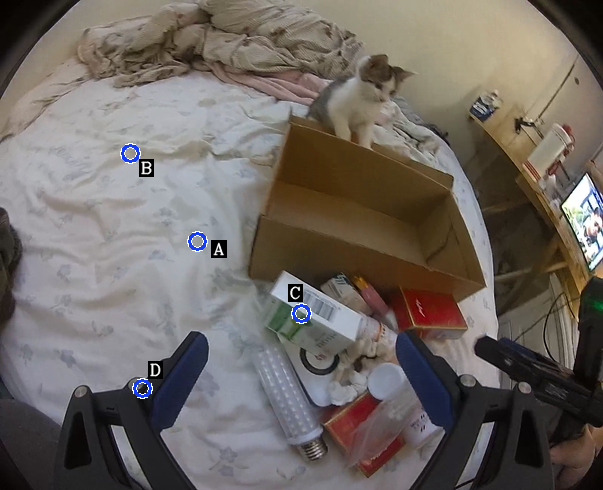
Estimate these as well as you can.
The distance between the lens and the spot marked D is 5.5 cm.
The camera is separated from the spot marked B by 25.0 cm.
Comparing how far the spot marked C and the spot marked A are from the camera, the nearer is the spot marked C.
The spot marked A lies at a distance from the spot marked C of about 13.6 cm.
